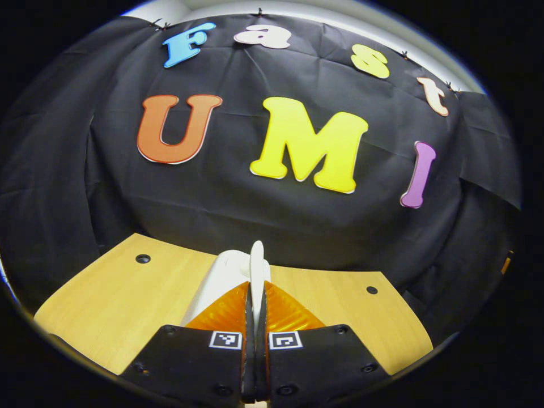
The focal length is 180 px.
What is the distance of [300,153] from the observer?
49.3cm

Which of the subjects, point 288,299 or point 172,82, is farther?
point 172,82

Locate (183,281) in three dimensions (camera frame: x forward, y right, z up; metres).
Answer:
(0.402, -0.237, -0.239)

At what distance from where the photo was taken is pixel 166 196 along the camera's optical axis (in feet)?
1.66

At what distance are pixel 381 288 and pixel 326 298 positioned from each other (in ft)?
0.87

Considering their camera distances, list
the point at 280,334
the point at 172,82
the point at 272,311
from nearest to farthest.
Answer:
the point at 280,334 < the point at 272,311 < the point at 172,82

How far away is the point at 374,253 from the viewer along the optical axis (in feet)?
1.95

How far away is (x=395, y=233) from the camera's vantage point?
575 millimetres

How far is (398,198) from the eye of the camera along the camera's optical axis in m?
0.54

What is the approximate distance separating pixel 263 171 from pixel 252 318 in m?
0.45

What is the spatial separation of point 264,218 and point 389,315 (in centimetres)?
56.2

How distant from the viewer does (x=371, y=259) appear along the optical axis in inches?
23.72

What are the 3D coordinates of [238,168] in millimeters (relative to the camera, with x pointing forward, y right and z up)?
(497, -95, 117)

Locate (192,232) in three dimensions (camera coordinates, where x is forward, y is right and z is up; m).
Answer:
(0.541, -0.258, -0.107)

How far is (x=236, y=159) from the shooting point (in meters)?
0.49

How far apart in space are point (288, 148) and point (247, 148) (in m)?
0.12

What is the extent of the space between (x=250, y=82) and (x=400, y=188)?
0.64 meters

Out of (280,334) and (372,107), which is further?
(372,107)

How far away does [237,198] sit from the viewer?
51.7 cm

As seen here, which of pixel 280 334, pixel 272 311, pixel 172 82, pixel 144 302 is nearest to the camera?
pixel 280 334

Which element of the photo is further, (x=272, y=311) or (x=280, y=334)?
(x=272, y=311)

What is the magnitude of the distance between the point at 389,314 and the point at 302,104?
796mm

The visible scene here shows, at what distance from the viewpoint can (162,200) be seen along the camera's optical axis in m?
0.51
